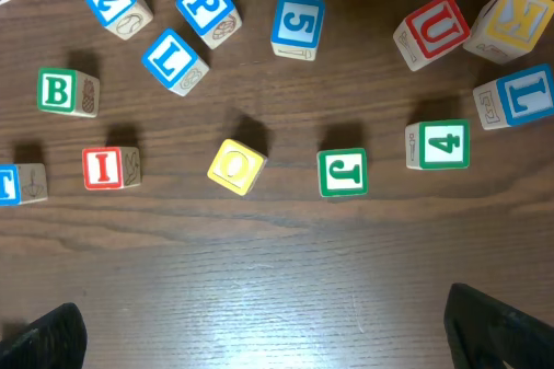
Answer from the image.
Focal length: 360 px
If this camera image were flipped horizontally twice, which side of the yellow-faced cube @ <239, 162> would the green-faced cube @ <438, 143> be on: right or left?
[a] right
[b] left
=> [a] right
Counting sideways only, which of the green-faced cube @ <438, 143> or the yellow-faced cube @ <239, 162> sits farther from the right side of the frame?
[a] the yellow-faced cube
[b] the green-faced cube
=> [a] the yellow-faced cube
